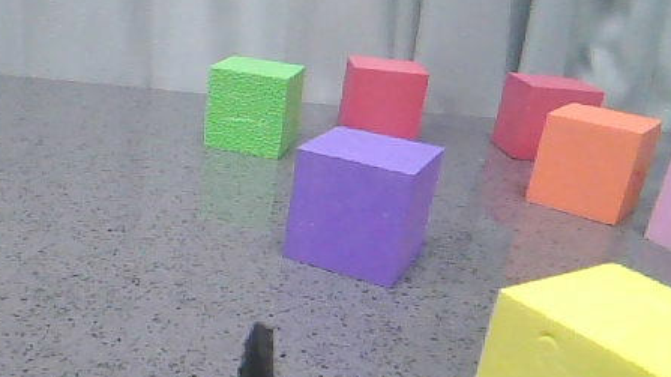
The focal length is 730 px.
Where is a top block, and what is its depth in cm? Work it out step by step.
Location: (252, 111)
Opposite edges: (247, 152), (259, 59)
Size in pixels = sqrt((259 - 247)**2 + (152 - 59)**2) = 94 px
Actual size ~ 7.1 cm
Distance = focal length * actual size / size in pixels = 730 * 7.1 / 94 = 55.1 cm
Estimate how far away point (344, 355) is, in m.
0.303
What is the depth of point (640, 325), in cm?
21.5
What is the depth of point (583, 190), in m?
0.490
